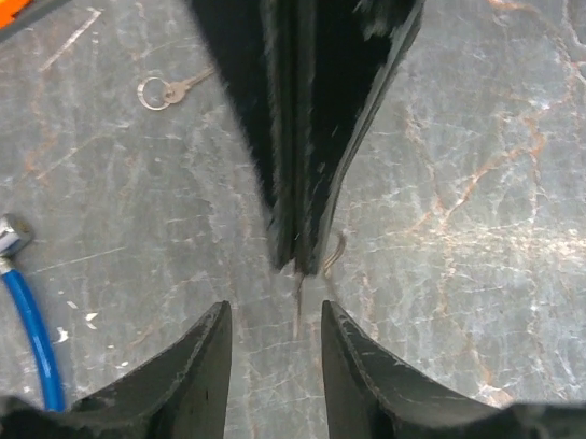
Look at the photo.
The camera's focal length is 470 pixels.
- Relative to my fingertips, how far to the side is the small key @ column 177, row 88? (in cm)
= 7.3 left
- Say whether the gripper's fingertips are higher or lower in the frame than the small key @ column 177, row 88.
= lower
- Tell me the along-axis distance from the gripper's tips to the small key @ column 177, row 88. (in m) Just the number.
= 0.234
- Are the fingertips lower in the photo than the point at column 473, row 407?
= no
